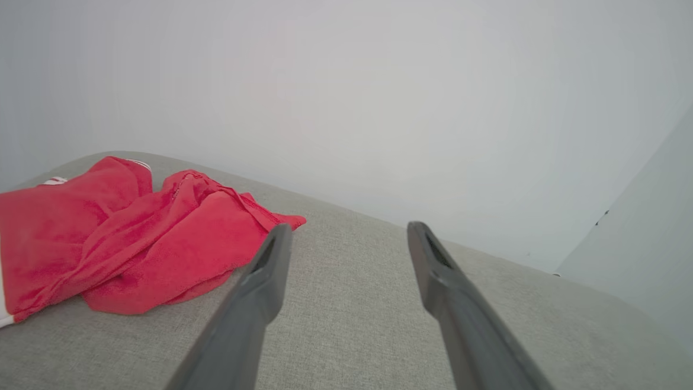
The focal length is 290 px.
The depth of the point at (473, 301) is 67 millimetres.
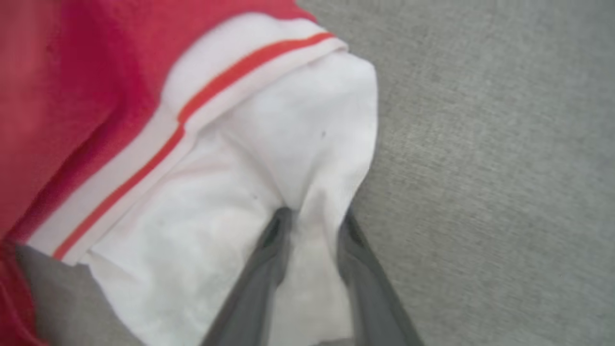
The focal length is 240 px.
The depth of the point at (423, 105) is 95 millimetres.
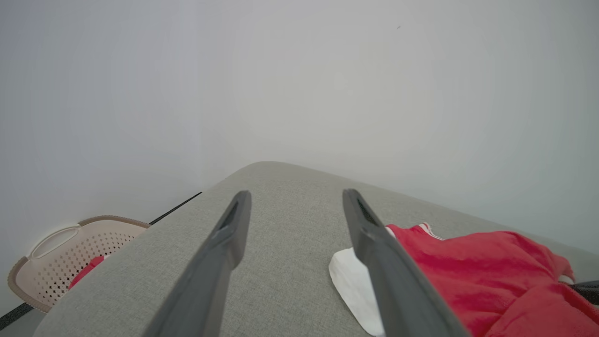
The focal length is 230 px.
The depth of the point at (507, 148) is 522 millimetres.
